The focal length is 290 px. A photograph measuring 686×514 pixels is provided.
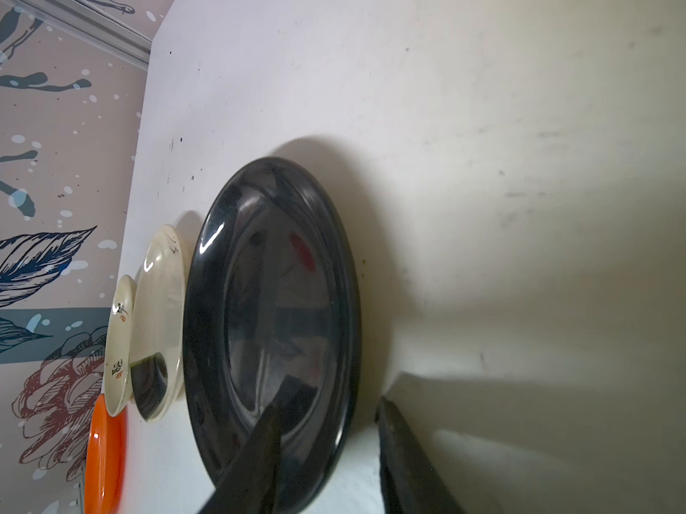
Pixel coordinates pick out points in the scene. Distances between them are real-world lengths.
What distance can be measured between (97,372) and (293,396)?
636 mm

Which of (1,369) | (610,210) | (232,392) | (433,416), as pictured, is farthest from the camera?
(1,369)

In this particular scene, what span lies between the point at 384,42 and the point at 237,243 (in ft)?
0.368

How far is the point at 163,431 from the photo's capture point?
0.248 meters

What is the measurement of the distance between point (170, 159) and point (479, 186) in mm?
351

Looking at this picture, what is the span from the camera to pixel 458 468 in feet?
0.263

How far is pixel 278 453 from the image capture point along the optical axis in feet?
0.285

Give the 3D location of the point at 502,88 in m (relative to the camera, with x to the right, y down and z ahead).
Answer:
(0.044, -0.044, 0.081)

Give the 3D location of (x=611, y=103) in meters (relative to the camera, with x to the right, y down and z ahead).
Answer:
(0.058, -0.031, 0.065)

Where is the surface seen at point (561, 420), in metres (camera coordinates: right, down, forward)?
(0.049, 0.034, 0.067)

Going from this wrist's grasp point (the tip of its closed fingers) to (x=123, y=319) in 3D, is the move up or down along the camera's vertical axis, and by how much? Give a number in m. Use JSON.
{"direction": "down", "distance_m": 0.031}

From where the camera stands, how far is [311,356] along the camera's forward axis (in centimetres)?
11.2

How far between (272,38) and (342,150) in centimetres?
11.6

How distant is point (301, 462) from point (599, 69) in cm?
13.4

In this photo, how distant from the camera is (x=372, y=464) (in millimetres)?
100

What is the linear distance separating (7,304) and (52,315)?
56mm

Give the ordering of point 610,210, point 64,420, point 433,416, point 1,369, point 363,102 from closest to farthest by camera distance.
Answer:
point 610,210, point 433,416, point 363,102, point 1,369, point 64,420

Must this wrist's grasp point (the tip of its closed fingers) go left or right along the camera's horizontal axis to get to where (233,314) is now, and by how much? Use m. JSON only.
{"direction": "left", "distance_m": 0.056}

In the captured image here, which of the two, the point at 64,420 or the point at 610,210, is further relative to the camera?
the point at 64,420

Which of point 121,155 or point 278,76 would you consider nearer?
point 278,76

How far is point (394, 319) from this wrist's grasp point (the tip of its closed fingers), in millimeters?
37

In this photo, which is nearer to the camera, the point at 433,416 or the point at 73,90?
the point at 433,416

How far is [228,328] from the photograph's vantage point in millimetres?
161

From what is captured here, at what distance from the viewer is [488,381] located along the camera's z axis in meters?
0.077

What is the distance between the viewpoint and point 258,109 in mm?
185

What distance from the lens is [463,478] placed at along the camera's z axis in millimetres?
79

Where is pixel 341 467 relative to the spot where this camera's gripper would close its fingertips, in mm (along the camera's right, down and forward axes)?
(4, 25, 14)
